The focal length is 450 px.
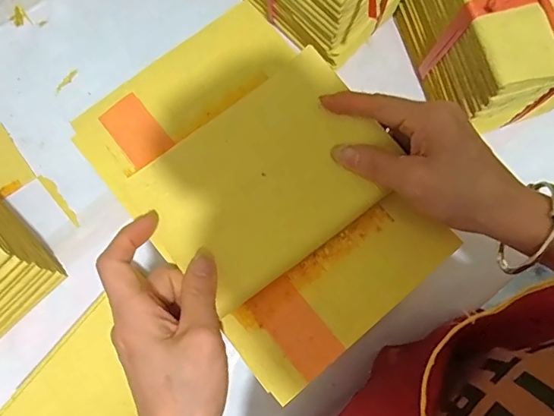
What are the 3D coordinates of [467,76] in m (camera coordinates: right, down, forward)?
(0.172, -0.118, 0.405)

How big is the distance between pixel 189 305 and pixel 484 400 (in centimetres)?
15.4

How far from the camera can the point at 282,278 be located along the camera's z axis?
11.67 inches

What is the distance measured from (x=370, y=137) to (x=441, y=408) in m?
0.163

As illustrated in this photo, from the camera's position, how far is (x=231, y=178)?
0.308 metres

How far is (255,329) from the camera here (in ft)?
0.943

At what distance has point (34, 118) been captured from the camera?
0.493 m

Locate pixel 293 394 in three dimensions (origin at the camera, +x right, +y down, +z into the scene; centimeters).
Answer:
(1.0, 11.5, 27.8)

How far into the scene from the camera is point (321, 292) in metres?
0.293

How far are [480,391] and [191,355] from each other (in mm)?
142

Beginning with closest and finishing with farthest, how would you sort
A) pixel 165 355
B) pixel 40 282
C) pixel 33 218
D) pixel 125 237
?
pixel 165 355 → pixel 125 237 → pixel 40 282 → pixel 33 218

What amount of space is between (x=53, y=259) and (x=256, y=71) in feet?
0.964

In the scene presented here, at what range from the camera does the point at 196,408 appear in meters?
0.225

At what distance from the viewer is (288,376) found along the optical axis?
28.0cm

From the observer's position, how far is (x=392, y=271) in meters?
0.299

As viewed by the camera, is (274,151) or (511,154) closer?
(274,151)

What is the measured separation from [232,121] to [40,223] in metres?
0.279

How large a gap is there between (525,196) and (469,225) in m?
0.035

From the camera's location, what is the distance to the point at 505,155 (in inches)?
19.99

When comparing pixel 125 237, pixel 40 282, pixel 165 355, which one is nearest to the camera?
pixel 165 355

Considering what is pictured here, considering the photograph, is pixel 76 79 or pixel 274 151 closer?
pixel 274 151

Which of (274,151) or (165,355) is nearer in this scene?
(165,355)

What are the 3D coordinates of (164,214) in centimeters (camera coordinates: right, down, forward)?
(-7.4, 0.4, 29.6)
